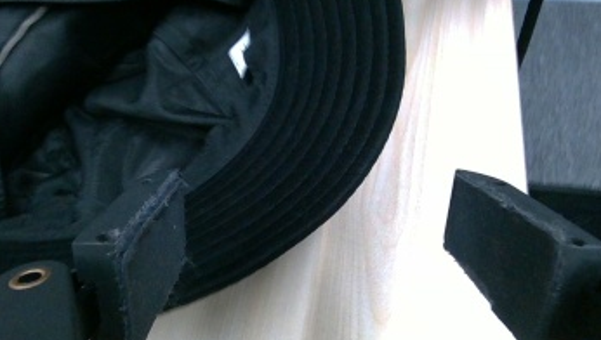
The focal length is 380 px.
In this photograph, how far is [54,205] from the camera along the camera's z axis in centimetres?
22.3

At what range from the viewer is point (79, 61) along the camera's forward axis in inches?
9.49

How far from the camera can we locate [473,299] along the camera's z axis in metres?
0.187

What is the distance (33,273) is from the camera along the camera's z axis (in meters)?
0.063

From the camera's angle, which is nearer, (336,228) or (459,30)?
(336,228)

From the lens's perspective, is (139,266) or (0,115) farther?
(0,115)

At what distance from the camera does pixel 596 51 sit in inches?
40.57

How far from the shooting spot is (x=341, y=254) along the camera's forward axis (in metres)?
0.202

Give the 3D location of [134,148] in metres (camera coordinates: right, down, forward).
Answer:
(-0.109, -0.014, 0.242)

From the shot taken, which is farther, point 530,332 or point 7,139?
point 7,139

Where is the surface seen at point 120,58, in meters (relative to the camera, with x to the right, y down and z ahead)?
(-0.130, -0.081, 0.266)

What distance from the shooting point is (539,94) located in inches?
39.35

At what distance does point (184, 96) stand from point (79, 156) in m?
0.080

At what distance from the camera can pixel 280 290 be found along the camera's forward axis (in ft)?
0.643

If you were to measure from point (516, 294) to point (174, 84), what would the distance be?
230 millimetres

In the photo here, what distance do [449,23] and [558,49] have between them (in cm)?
101.0

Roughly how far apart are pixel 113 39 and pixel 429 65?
216 mm

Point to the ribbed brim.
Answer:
[322, 98]

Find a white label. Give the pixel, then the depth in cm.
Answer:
(240, 52), 25.6 cm
